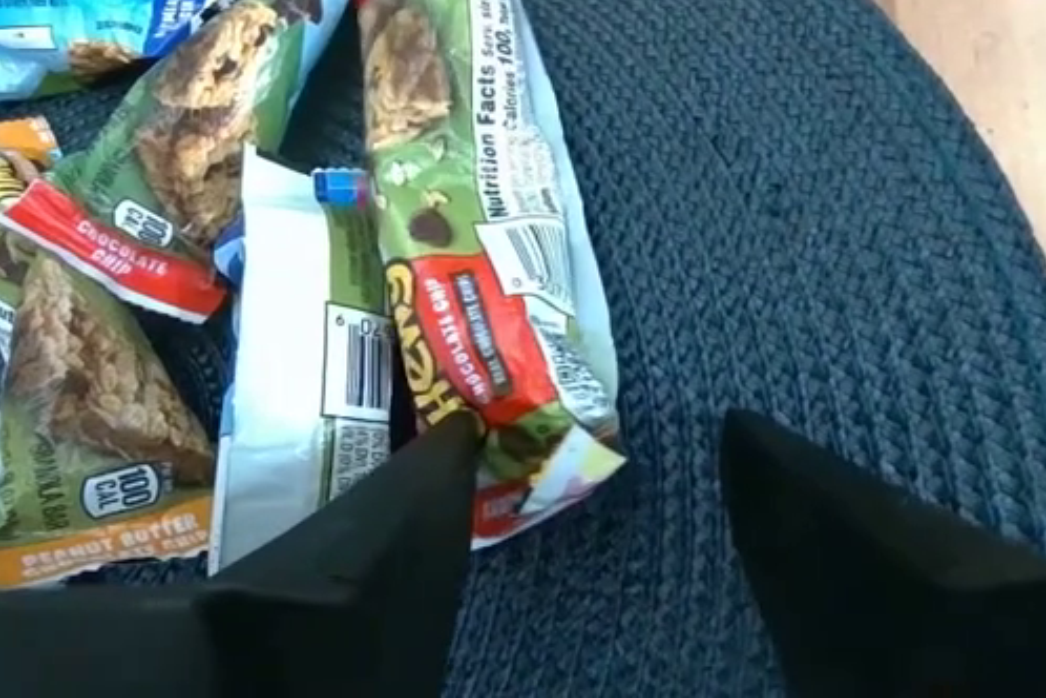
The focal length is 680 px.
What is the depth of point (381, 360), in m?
0.115
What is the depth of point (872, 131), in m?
0.120
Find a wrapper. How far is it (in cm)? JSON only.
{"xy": [494, 291], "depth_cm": 10.5}
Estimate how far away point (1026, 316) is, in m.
0.104
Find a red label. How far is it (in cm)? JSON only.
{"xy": [162, 280], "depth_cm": 13.7}
